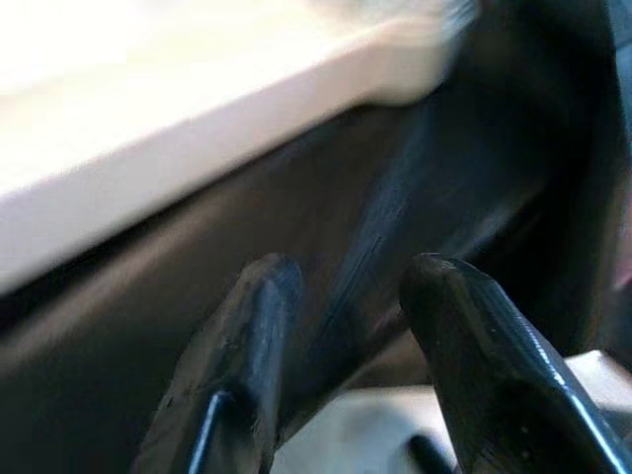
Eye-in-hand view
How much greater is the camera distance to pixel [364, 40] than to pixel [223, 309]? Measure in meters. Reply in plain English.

Approximately 0.113 m.

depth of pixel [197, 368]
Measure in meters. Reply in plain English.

0.060 m, roughly.

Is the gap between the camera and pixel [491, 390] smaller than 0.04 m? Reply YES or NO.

NO

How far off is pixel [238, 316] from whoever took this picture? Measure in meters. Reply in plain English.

It's 0.068 m away.

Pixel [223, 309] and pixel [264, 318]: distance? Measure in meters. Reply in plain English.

It's about 0.008 m.

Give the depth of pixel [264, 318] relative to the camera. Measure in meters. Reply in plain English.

Approximately 0.070 m.

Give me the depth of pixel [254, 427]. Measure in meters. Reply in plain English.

Depth: 0.063 m.

